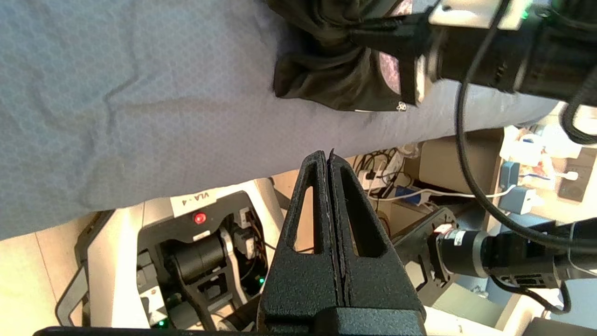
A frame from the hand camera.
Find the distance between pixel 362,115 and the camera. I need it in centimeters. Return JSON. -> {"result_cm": 46.5}
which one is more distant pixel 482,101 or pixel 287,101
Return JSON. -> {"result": "pixel 482,101"}
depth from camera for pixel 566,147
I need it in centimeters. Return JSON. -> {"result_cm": 124.8}
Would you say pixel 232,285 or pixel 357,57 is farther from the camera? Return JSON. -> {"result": "pixel 232,285"}
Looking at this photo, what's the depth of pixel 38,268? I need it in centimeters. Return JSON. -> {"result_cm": 71.7}
